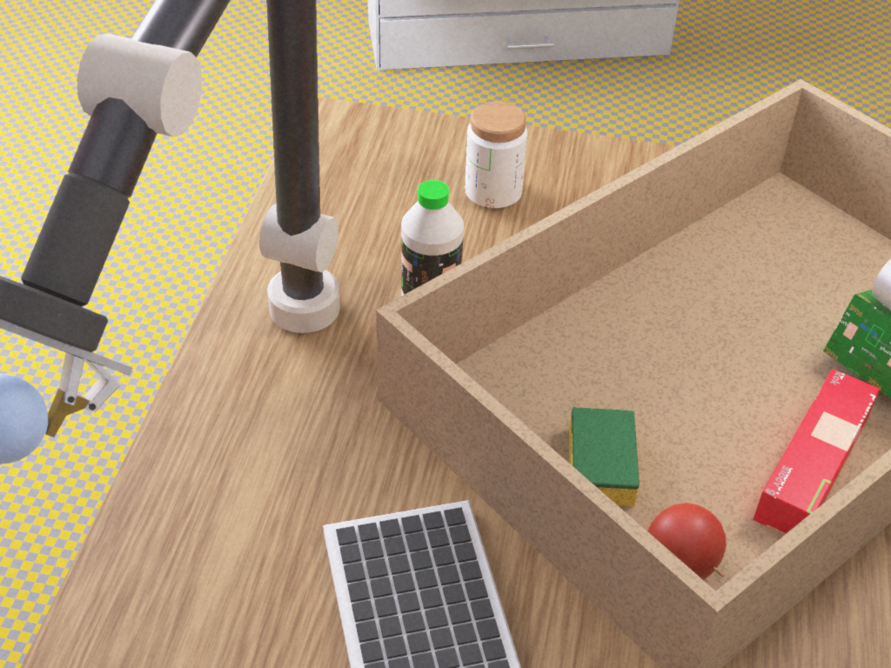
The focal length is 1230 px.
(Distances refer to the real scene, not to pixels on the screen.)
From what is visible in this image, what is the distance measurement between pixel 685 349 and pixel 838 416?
0.175 metres

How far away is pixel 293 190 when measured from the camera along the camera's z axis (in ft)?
3.721

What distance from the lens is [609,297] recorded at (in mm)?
1285

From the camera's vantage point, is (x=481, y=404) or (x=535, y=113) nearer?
(x=481, y=404)

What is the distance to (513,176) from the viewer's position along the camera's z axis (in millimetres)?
1358

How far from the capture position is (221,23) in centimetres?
288.3

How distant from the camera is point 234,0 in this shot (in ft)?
9.711

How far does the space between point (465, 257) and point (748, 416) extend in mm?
349

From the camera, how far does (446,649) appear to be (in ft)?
3.187

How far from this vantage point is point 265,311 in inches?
49.69

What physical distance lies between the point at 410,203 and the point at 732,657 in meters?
0.636

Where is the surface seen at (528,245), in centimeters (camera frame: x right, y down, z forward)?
(8.0, -8.5, 117.7)

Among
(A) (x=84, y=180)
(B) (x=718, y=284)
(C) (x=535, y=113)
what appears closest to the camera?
(A) (x=84, y=180)

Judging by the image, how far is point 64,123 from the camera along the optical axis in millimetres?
2590

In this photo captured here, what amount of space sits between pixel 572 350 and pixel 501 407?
0.759ft

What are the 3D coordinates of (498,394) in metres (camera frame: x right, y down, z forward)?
(0.051, 0.058, 1.185)

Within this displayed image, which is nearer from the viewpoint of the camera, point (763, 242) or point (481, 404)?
point (481, 404)
